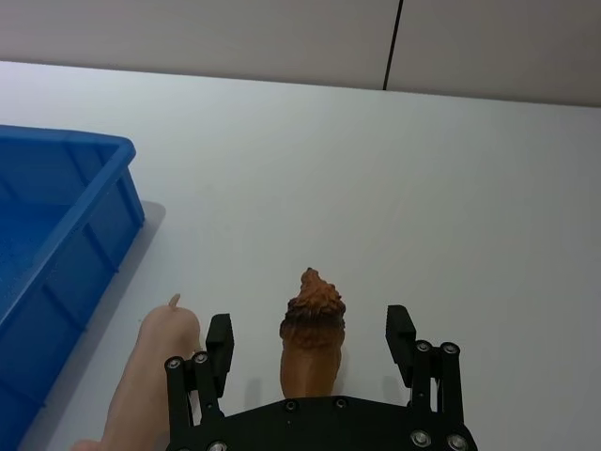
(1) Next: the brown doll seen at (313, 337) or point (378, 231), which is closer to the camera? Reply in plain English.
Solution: The brown doll seen at (313, 337) is the nearer one.
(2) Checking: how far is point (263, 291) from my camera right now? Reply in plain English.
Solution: Maybe 0.270 metres.
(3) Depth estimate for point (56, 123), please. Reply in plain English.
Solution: Depth: 0.408 metres.
